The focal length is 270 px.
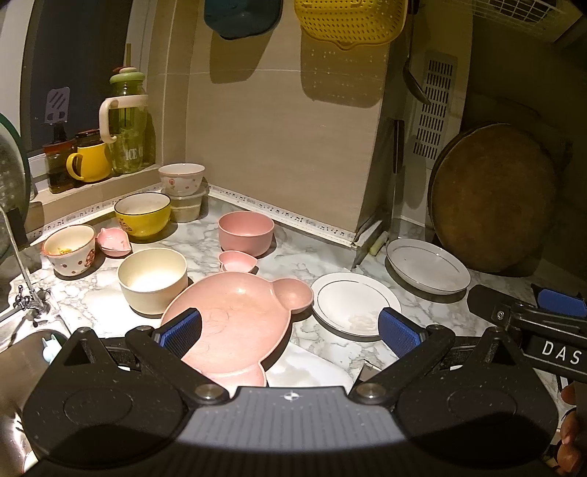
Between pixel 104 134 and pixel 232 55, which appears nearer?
pixel 104 134

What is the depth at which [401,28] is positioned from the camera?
1.022 feet

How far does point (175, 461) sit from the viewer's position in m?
0.04

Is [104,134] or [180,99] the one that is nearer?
[104,134]

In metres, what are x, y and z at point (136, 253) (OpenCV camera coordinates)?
(-0.251, 0.014, 0.399)

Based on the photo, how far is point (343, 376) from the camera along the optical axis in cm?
31.9

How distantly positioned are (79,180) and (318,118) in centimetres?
52.7

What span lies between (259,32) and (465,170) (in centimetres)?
53.1

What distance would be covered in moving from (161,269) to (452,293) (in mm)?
543

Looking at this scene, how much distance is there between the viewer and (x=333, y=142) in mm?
468

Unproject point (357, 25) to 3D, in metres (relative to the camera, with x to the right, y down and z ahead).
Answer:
(0.101, -0.332, 0.310)

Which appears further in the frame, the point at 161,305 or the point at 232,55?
the point at 232,55

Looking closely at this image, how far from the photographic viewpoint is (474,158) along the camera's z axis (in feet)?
1.58

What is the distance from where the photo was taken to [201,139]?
2.081 feet

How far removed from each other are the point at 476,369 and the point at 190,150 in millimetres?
746

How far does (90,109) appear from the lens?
1.423 ft

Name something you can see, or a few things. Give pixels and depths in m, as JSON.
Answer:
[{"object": "pink bear plate", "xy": [235, 320], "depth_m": 0.384}]

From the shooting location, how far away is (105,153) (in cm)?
48.6
